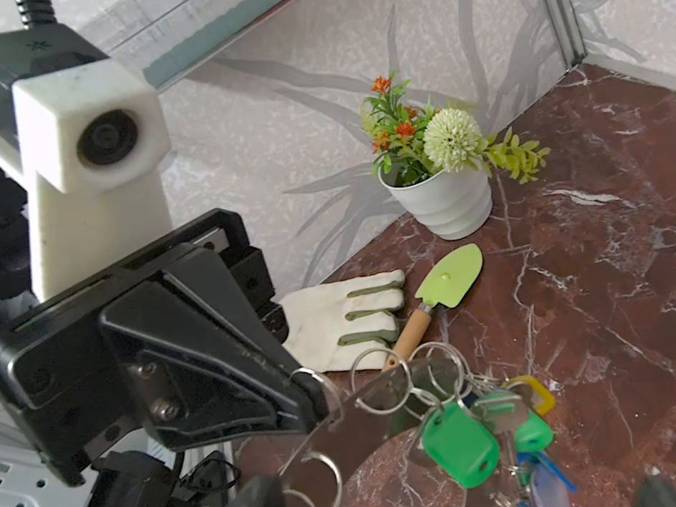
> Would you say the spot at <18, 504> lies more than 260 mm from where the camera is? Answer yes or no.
yes
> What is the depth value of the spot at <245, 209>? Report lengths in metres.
Somewhere near 0.771 m.
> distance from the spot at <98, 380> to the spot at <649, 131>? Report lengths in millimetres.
roughly 596 mm
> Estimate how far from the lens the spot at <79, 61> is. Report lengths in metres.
It's roughly 0.170 m from the lens.
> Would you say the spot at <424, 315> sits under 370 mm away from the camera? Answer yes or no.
no
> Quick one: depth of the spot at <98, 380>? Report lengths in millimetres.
205 mm.
